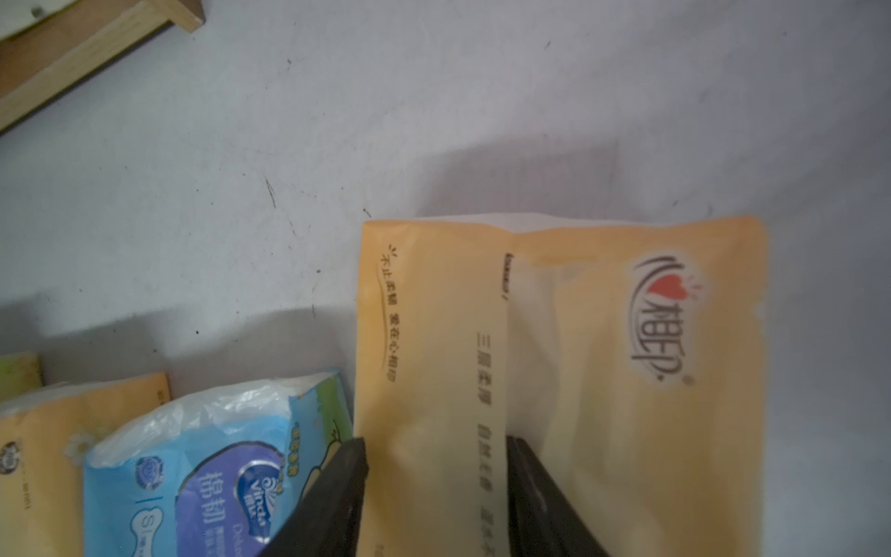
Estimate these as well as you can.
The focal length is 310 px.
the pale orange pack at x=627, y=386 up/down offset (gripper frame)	up 0.029 m
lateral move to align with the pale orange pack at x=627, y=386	right 0.048 m
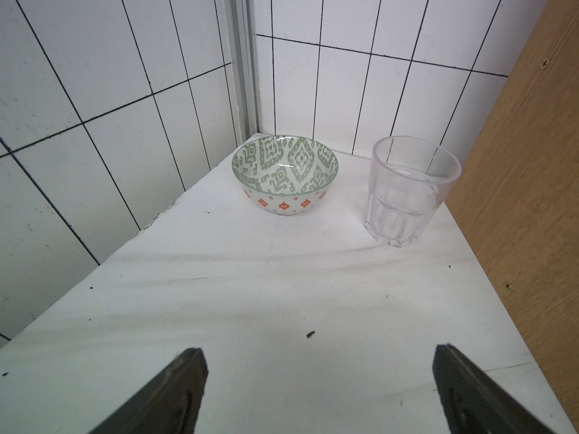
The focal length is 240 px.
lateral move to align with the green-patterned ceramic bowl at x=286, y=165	left 0.032 m
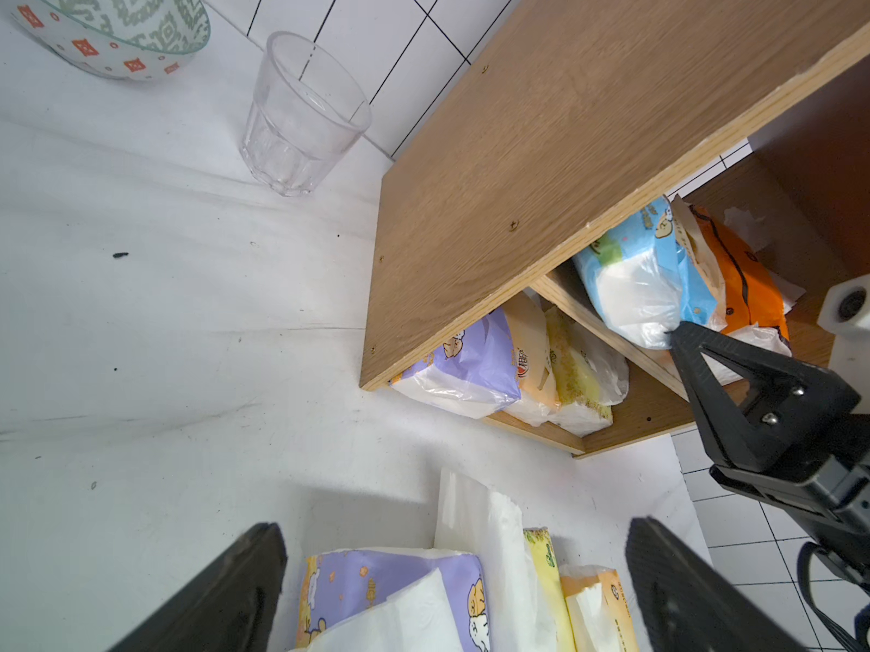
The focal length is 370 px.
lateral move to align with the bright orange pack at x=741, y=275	right 0.262 m
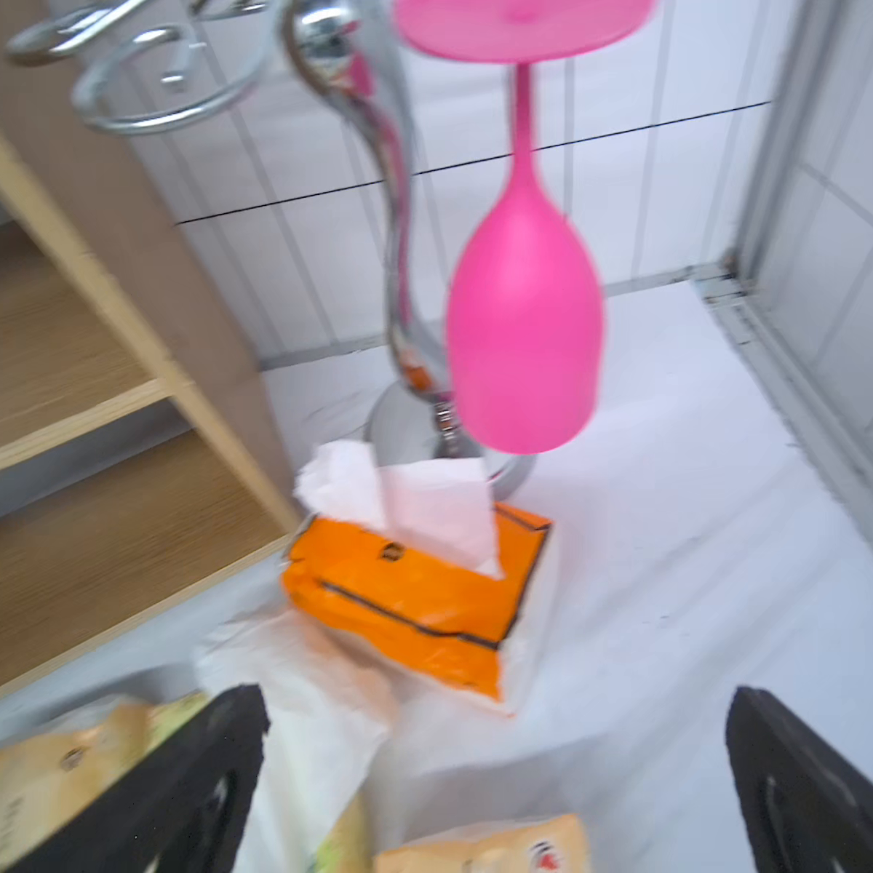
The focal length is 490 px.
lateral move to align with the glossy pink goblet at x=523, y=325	right 0.008 m
